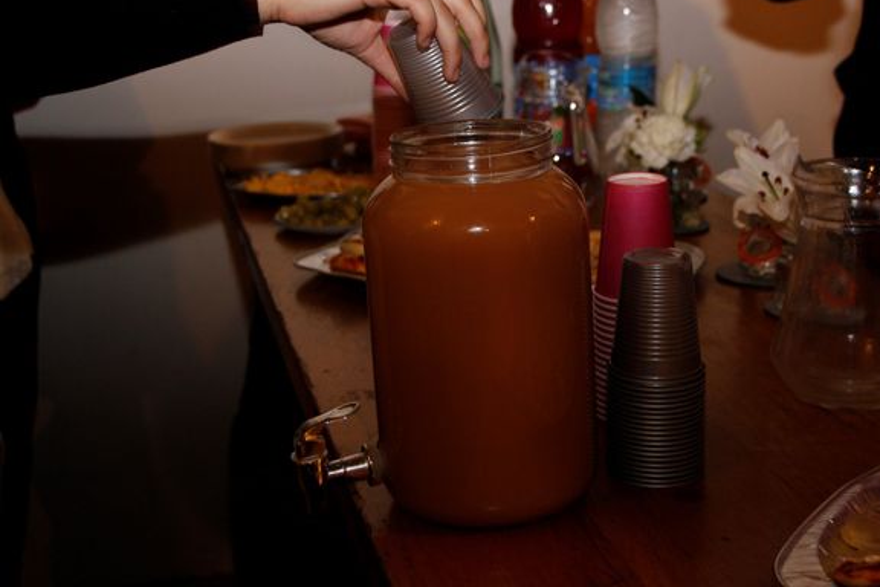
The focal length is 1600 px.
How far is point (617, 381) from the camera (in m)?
1.23
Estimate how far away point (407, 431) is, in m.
1.19
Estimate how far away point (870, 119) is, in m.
1.99
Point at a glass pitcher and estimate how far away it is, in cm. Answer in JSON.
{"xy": [854, 285], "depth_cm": 131.9}
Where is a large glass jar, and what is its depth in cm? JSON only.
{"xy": [480, 323], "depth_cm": 115.6}
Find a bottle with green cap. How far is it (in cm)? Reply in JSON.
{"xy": [552, 54], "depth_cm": 194.1}
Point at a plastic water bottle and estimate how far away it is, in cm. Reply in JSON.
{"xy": [625, 48], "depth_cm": 210.9}
